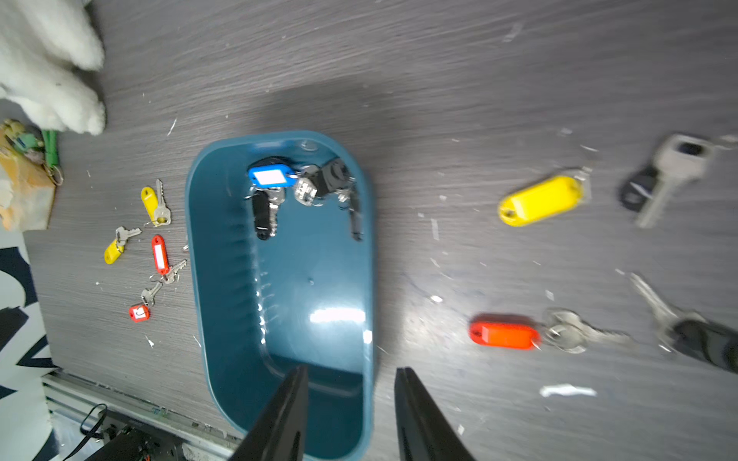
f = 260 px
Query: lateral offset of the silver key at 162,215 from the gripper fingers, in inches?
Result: 10.0 inches left
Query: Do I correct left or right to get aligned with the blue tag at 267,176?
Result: left
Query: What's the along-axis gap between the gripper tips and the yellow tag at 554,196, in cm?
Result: around 10.5 centimeters
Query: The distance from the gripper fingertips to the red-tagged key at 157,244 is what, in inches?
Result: around 14.6 inches
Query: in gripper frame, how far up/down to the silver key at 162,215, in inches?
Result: 1.7 inches down
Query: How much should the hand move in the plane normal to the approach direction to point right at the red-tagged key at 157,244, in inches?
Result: 10.7 inches left, 3.2 inches down
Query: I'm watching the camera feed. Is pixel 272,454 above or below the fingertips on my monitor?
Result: below
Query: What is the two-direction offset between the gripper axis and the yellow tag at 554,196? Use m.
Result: 0.131 meters right, 0.030 meters up
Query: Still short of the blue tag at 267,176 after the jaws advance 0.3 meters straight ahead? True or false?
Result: false
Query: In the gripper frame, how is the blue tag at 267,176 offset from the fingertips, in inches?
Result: 3.3 inches left, 1.0 inches up, 6.5 inches forward
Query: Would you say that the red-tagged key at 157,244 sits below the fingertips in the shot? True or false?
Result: false
